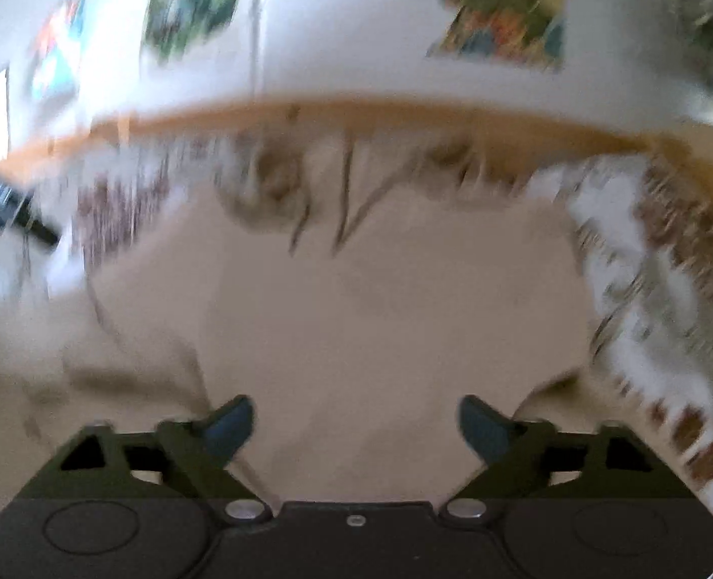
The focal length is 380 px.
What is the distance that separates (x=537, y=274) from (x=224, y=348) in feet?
0.921

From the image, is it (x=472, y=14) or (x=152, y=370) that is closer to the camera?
(x=152, y=370)

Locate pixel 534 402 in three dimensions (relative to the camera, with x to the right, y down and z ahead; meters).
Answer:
(0.115, 0.072, 0.217)

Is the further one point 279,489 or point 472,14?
point 472,14

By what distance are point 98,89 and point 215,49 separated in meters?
0.351

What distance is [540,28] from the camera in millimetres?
459

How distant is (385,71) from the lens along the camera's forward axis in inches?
21.86

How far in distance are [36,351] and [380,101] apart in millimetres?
540

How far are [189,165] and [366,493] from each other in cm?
51.2

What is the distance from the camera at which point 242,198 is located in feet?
1.560

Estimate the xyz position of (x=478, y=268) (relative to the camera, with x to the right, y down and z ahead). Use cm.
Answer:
(11.4, -2.1, 34.2)

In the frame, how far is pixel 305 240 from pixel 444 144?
234 mm

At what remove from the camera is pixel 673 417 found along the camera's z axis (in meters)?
0.164

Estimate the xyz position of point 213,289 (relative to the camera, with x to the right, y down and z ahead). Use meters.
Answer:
(-0.136, -0.001, 0.344)

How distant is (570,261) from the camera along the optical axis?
32.3 cm

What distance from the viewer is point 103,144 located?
0.599 m

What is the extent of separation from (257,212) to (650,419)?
18.16 inches

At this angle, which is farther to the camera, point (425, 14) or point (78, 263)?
point (425, 14)

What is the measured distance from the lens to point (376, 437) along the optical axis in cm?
20.9

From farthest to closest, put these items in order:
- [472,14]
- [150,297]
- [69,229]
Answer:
[472,14]
[69,229]
[150,297]

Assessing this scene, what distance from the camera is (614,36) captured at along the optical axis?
0.422m

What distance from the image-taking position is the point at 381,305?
322 mm

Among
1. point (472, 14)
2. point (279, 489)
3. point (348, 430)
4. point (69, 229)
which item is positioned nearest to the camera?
point (279, 489)
